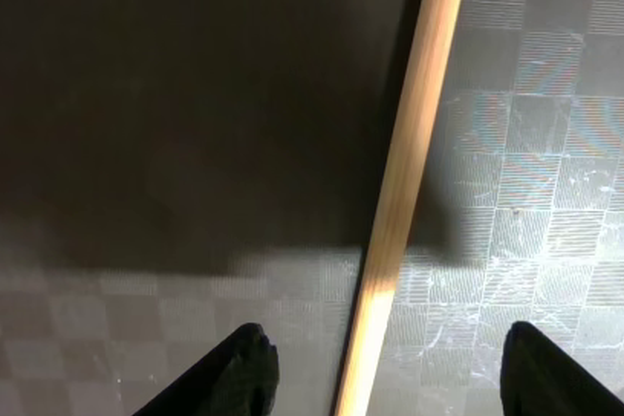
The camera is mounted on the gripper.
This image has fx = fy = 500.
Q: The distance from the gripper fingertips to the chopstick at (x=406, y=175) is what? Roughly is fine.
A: ~3 centimetres
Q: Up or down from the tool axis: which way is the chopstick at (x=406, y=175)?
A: up
